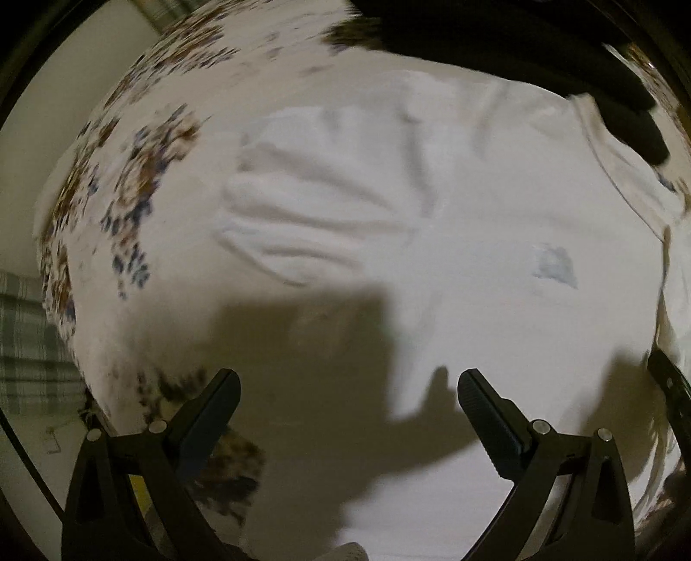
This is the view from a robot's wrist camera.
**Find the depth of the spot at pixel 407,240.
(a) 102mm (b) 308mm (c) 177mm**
(c)

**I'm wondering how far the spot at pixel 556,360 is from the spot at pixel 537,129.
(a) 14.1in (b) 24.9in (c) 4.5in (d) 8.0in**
(d)

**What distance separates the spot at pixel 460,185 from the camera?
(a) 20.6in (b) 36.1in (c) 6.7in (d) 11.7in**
(c)

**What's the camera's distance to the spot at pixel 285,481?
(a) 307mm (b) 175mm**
(b)

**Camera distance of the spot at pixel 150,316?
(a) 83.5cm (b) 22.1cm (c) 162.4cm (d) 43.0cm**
(b)

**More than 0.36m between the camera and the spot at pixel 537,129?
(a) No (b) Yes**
(a)

